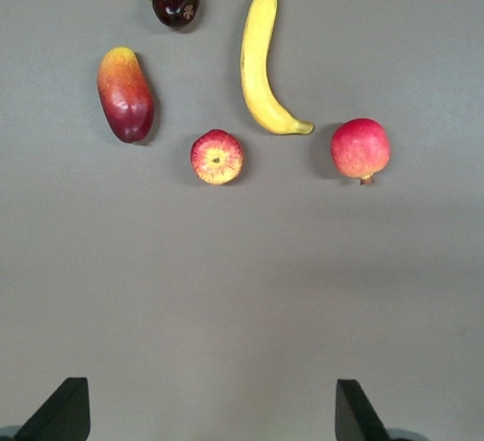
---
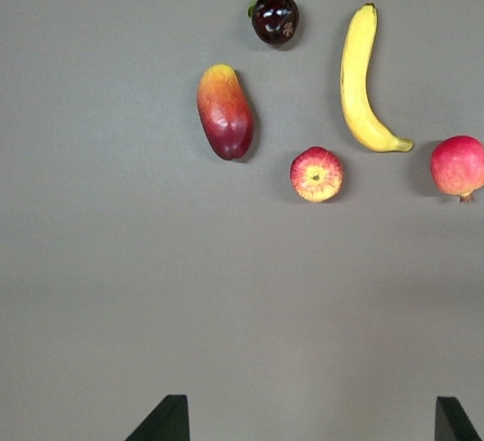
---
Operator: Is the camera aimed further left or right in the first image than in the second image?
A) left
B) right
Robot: B) right
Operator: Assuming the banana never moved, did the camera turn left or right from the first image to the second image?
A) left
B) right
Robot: A) left
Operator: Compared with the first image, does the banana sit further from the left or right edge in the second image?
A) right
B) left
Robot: B) left
